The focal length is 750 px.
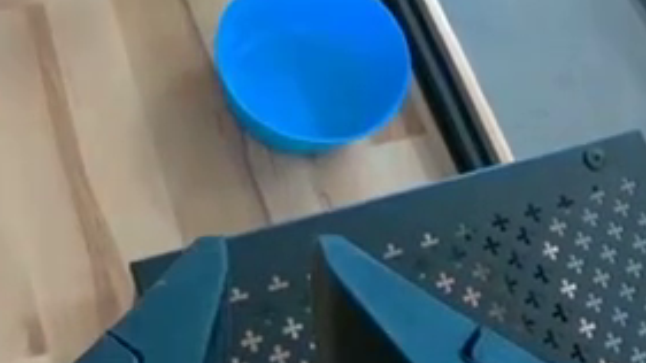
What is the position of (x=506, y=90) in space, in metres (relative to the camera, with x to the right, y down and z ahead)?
(0.365, -0.186, 1.579)

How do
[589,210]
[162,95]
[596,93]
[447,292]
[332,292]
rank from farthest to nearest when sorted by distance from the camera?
1. [596,93]
2. [162,95]
3. [589,210]
4. [447,292]
5. [332,292]

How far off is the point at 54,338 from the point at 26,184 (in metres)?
0.092

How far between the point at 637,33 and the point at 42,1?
154.3 cm

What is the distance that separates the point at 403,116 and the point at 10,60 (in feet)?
0.841

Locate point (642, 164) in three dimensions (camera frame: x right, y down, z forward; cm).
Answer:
(13.5, -0.8, 34.3)

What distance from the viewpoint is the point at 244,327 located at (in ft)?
0.894

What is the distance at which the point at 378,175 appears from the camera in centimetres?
48.3

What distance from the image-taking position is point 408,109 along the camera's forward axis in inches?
19.98

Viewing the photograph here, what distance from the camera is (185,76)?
0.475 meters

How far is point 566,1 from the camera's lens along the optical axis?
1717mm

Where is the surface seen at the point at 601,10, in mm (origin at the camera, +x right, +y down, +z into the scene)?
(603, -379, 1733)

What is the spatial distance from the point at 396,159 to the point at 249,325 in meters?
0.239

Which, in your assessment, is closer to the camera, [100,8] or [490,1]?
[100,8]

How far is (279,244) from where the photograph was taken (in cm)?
28.7

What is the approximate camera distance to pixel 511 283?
1.013 feet

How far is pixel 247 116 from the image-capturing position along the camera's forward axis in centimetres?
43.3

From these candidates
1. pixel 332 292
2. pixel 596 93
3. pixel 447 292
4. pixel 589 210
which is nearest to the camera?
pixel 332 292

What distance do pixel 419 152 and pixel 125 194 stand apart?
190 millimetres

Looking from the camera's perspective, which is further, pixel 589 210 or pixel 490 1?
pixel 490 1

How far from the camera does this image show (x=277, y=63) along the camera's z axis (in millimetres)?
494

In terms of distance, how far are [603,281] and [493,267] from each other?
0.048m

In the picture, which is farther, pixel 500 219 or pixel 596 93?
pixel 596 93
